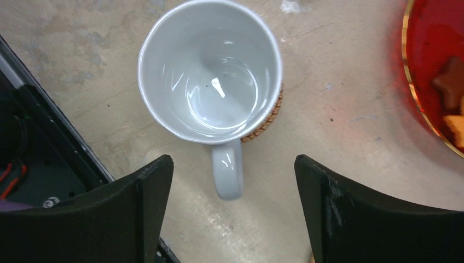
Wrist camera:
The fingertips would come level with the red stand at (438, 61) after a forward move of 11.3 centimetres.
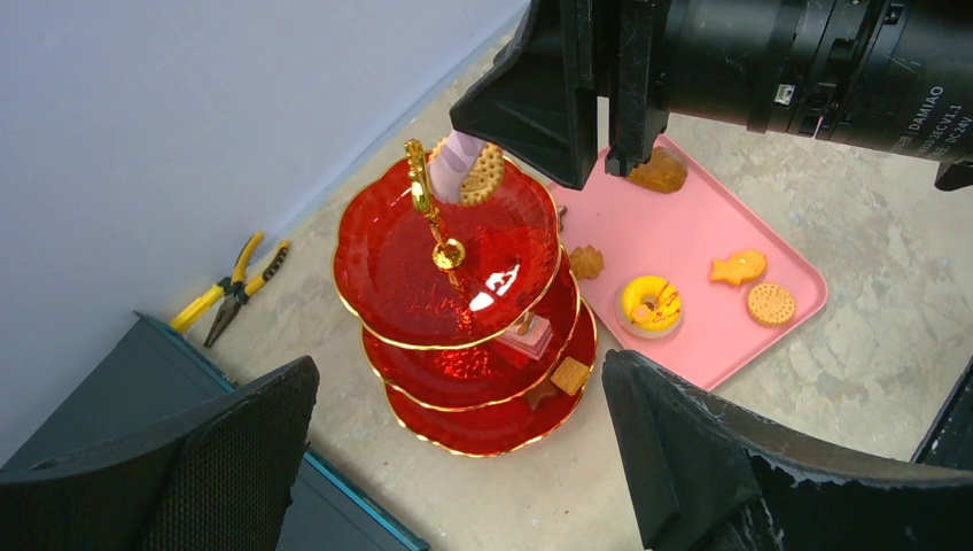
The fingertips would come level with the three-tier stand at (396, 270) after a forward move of 15.7 centimetres.
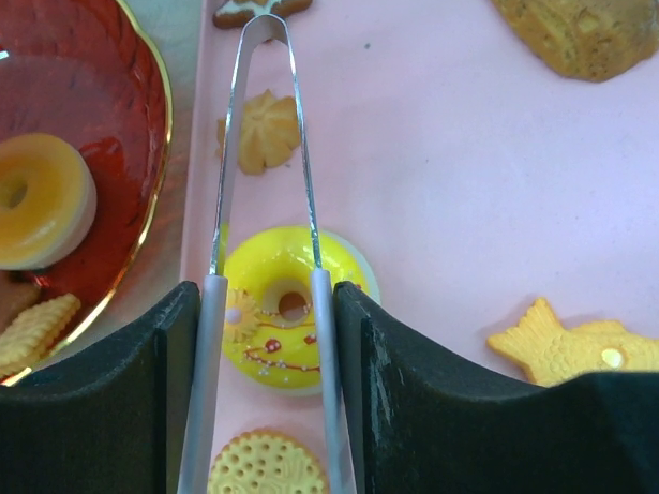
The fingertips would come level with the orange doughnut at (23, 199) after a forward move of 6.6 centimetres.
